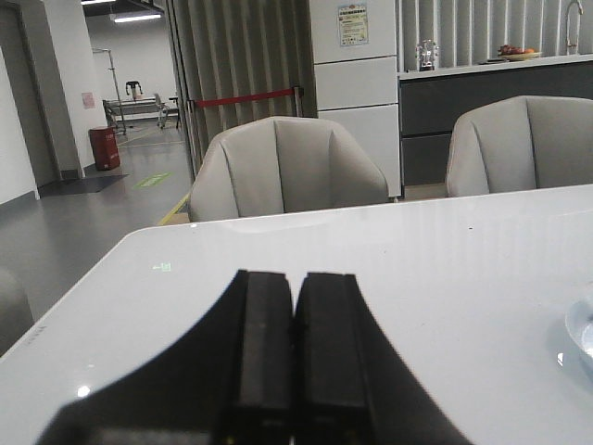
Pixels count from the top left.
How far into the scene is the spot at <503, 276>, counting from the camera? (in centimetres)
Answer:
Looks like 57.5 cm.
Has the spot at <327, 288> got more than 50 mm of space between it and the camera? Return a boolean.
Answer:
true
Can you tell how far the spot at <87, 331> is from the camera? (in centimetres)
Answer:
55.2 cm or so.
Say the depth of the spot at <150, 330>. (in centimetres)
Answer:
53.9 cm or so.
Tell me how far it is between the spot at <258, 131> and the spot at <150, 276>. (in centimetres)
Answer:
Roughly 57.9 cm.
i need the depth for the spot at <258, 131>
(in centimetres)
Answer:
It's 117.4 cm away.
